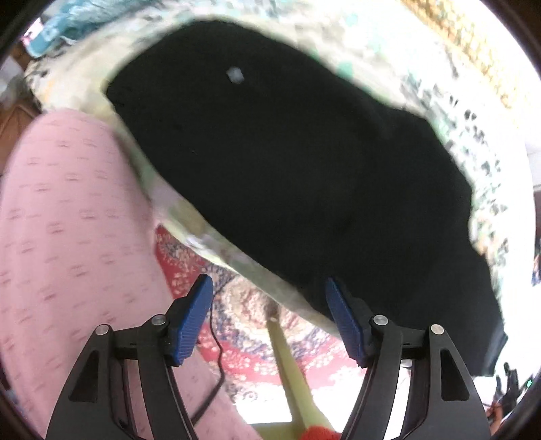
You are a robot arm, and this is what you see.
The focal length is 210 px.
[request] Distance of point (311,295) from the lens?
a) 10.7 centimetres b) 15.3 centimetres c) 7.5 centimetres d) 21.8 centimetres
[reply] b
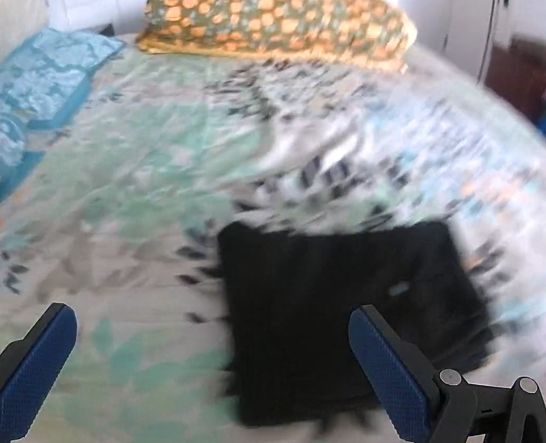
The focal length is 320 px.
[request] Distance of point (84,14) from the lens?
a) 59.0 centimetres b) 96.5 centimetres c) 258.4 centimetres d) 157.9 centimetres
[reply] d
